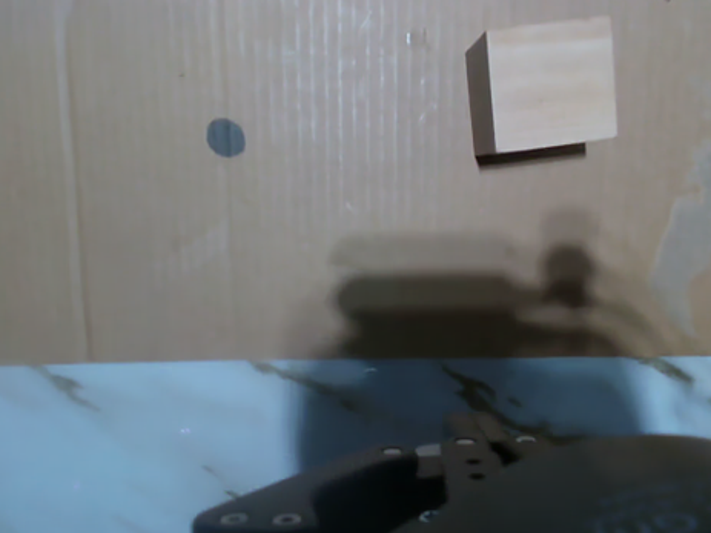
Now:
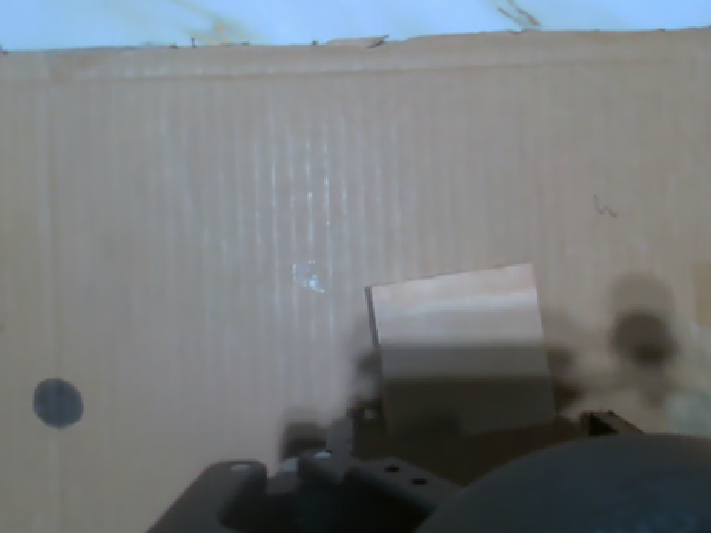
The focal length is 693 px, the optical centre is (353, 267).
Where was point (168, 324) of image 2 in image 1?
[309, 79]
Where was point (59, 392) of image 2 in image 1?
[226, 129]
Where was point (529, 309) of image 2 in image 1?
[606, 55]
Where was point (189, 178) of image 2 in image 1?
out of view
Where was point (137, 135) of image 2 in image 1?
out of view
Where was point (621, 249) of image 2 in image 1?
[671, 28]
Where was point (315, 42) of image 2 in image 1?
out of view
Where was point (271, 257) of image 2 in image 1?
[391, 26]
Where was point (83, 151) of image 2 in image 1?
out of view
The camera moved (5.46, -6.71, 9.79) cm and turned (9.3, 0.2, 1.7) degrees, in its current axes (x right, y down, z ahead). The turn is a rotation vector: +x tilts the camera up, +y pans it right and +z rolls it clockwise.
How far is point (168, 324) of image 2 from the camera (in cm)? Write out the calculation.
Same point in image 1: (309, 79)
Lens distortion: small
Corrected for the turn = (309, 79) rotated by (-9.3, -0.2, -1.7) degrees = (304, 197)
Shift in x = 304 - 168 = 136 px
Pixels from centre = 304 - 353 = -49 px
Depth = (focal length * move right - pixels from centre * move ahead) / shift = (693 * 5.46 - (-49) * 9.79) / 136 = (3783.78 - (-479.71)) / 136 = 4263.49 / 136 = 31.3 cm
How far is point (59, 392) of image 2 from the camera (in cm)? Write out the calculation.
Same point in image 1: (226, 129)
Lens distortion: small
Corrected for the turn = (226, 129) rotated by (-9.3, -0.2, -1.7) degrees = (224, 247)
Shift in x = 224 - 59 = 165 px
Pixels from centre = 224 - 353 = -129 px
Depth = (focal length * move right - pixels from centre * move ahead) / shift = (693 * 5.46 - (-129) * 9.79) / 165 = (3783.78 - (-1262.91)) / 165 = 5046.69 / 165 = 30.6 cm
